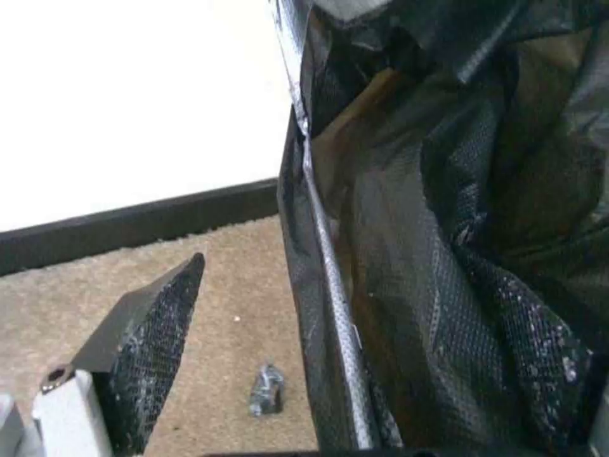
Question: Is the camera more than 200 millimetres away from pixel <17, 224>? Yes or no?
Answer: yes

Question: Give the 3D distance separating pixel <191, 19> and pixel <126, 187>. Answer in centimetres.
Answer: 18.1 centimetres

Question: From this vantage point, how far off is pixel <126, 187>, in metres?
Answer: 0.379 metres

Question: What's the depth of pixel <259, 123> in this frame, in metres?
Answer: 0.385 metres

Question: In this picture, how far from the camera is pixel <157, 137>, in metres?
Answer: 0.353 metres

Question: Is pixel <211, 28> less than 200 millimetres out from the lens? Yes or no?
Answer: no

